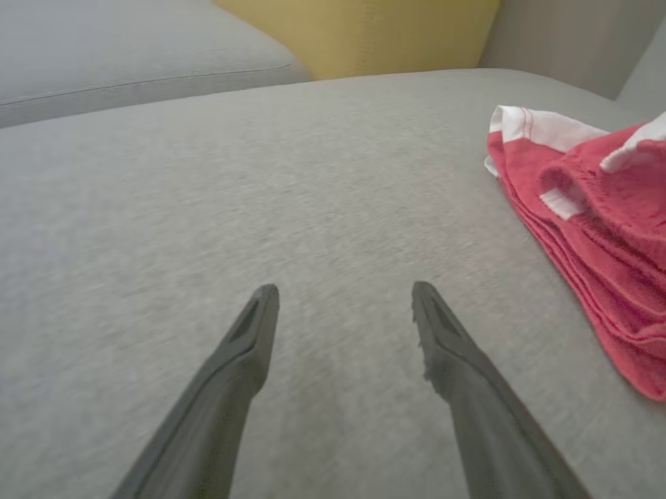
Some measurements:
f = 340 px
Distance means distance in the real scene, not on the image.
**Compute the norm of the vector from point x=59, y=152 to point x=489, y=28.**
25.6 inches

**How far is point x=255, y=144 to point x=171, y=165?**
2.0 inches

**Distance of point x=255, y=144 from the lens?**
8.2 inches

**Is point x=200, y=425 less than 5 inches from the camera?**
yes

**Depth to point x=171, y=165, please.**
7.3 inches

